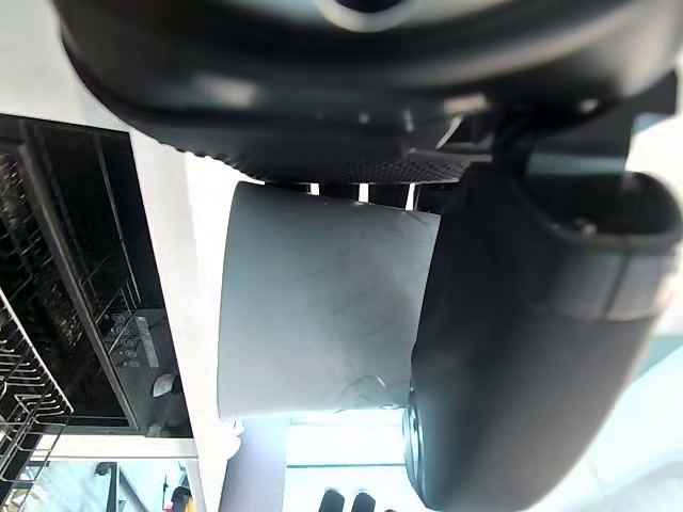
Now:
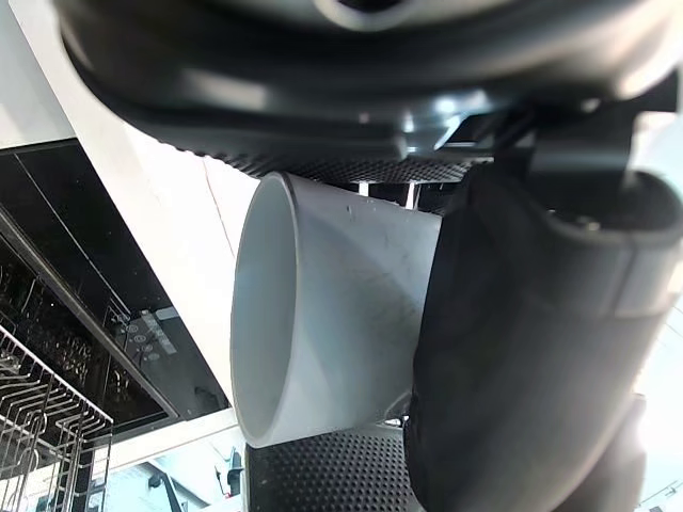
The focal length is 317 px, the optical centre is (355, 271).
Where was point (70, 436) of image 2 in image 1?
[24, 413]
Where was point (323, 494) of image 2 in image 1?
out of view
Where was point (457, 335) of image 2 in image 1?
on the gripper
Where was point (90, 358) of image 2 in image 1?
[72, 344]
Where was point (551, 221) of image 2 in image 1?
on the gripper
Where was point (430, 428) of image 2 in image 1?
on the gripper
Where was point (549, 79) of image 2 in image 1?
on the gripper
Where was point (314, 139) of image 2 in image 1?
on the gripper
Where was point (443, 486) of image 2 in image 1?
on the gripper
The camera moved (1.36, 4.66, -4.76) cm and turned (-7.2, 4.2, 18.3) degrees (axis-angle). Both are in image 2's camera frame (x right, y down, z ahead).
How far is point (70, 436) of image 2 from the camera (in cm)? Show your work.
In image 1: (24, 413)
Lens distortion: too large to triangulate
Depth ≈ 56.8 cm
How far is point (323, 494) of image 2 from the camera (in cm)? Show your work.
In image 1: out of view, so can't triangulate
Depth ≈ 10.1 cm
